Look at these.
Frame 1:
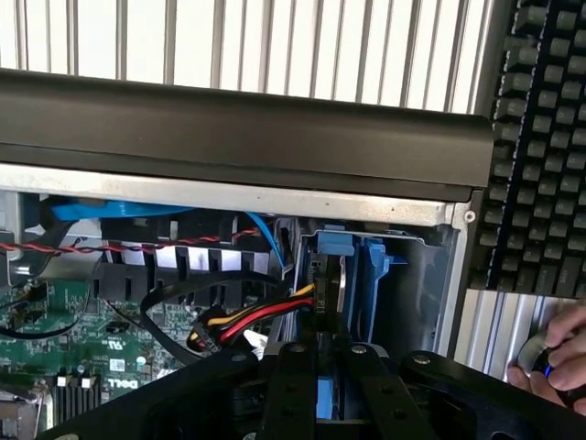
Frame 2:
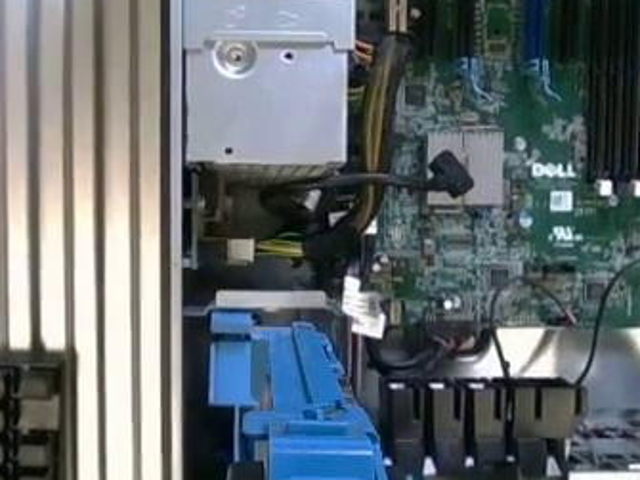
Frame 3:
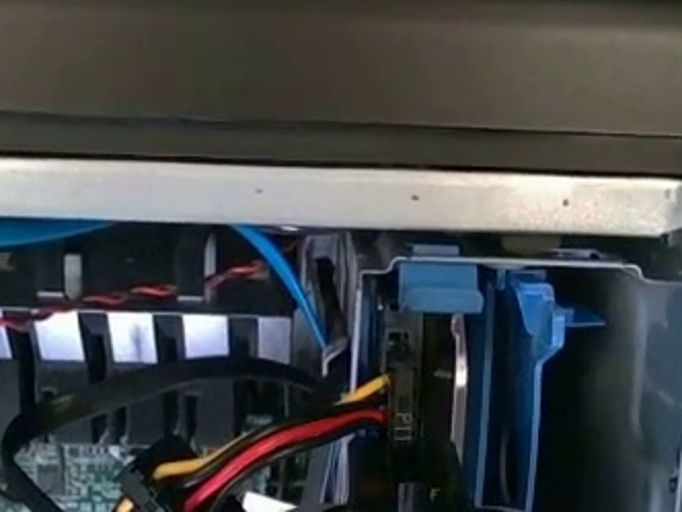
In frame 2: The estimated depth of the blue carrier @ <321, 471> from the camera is 4.6 inches.
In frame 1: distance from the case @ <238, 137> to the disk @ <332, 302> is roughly 3.5 inches
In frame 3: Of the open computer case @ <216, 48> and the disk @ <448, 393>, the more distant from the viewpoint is the disk.
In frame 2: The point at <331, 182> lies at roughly 14.1 inches from the camera.
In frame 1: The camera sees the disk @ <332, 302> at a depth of 7.0 inches.
